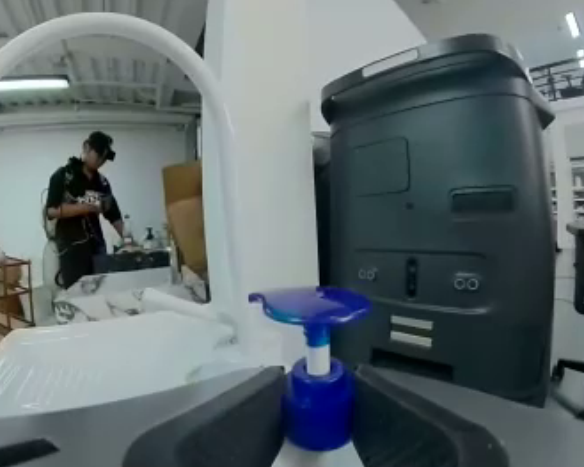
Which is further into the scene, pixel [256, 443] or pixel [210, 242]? pixel [210, 242]
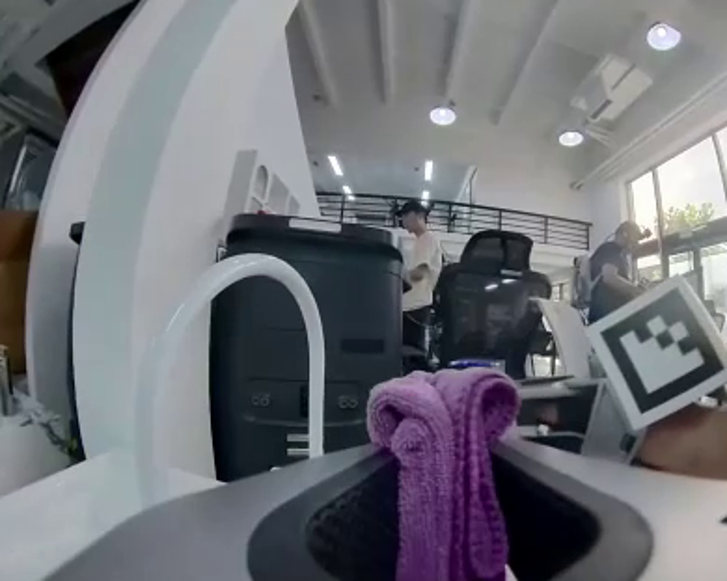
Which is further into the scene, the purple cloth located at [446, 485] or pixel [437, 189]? pixel [437, 189]
